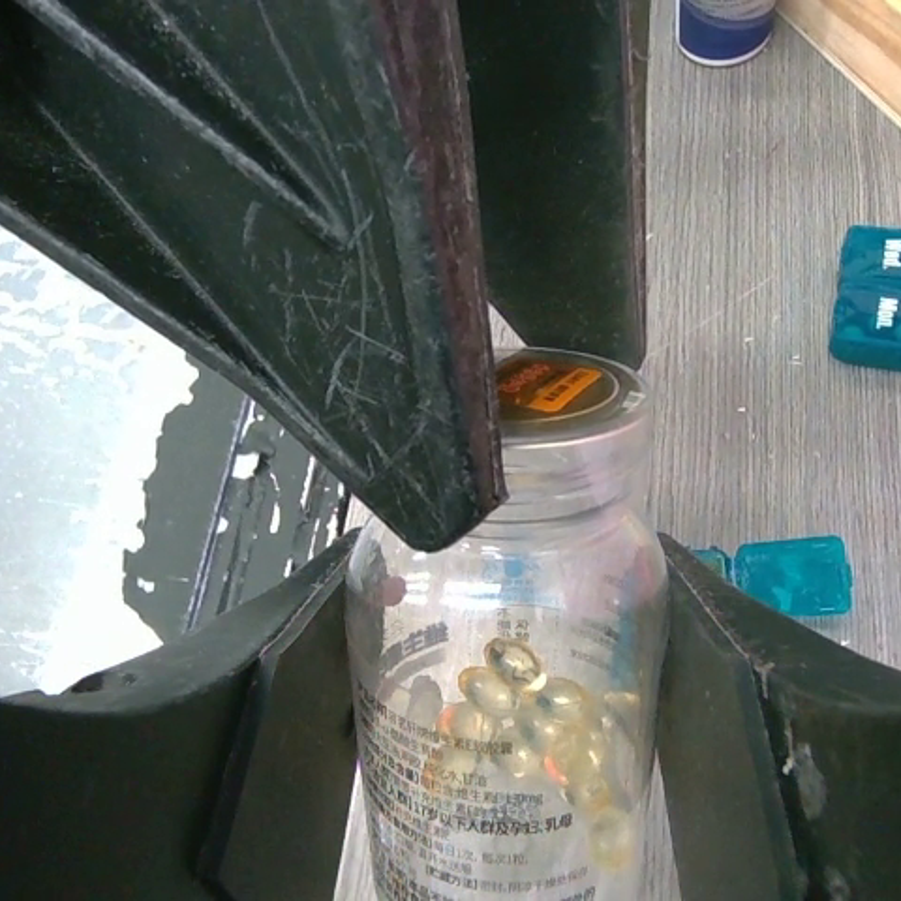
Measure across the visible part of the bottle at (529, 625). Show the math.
Physical size ≈ 4.7 cm
Opposite edges: (348, 625), (665, 625)
Size in the image = 665 − 348 = 317 px
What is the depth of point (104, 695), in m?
0.067
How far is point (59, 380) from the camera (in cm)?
39.1
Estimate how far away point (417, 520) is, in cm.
8.4
